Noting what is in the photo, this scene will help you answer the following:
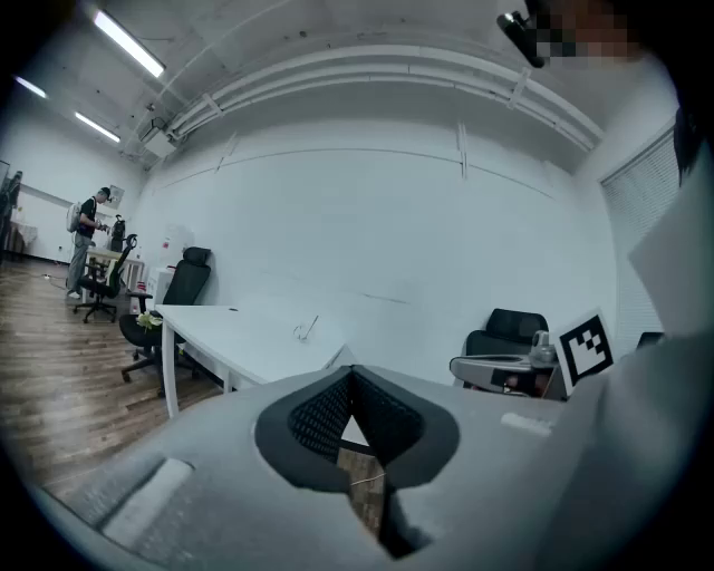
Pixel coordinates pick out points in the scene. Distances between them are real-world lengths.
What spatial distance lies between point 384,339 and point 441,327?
0.35 metres

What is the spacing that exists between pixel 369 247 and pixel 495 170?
47.76 inches

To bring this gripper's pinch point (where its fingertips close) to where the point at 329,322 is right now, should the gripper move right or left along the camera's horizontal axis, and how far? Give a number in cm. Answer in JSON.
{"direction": "left", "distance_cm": 17.6}

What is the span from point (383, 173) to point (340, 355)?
1.28m

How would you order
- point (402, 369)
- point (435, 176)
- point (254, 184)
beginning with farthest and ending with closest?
point (254, 184) > point (435, 176) > point (402, 369)

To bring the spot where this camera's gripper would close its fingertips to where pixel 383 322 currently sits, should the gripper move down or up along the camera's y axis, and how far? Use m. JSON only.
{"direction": "down", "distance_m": 0.180}

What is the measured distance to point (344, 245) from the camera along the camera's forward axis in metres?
1.07

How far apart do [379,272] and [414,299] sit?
0.26m

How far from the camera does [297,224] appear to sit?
1.15 metres

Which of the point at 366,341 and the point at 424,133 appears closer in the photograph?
the point at 366,341

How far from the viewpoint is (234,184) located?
1348 millimetres

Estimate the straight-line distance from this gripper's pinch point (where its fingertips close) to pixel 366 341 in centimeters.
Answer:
91.9

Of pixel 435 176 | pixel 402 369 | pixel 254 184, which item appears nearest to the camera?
pixel 402 369

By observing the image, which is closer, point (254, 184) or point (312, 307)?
point (312, 307)

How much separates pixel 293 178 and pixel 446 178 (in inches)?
46.39

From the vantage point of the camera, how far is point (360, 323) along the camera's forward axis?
0.99 m

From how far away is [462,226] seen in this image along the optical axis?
95.3cm

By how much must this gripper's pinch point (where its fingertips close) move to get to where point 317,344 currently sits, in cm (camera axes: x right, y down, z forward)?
(-21.3, 26.4, 73.2)

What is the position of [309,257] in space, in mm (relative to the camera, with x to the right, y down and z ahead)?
(-316, -179, 1101)

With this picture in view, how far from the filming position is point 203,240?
4.396 ft

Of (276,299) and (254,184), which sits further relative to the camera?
(254,184)

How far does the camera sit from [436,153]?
103.2 centimetres

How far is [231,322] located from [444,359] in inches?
48.31

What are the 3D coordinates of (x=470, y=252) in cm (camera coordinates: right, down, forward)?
(71.0, -19.5, 93.0)

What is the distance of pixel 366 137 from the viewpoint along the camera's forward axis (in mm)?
1144

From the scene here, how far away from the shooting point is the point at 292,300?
108.8 centimetres

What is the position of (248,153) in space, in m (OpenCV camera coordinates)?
(-1.189, -1.434, 1.383)
